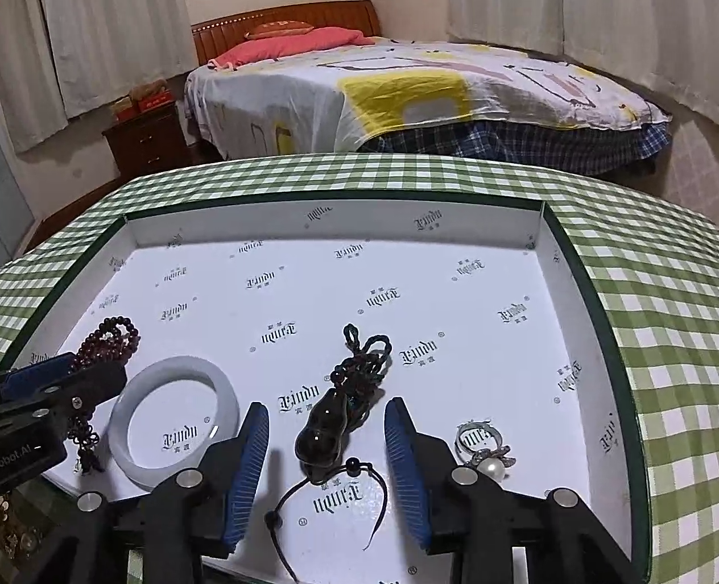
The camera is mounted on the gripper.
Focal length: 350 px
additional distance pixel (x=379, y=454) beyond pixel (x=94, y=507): 7.7 cm
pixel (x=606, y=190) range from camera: 33.5 cm
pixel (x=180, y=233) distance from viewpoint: 25.6 cm
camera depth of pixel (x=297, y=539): 10.2 cm
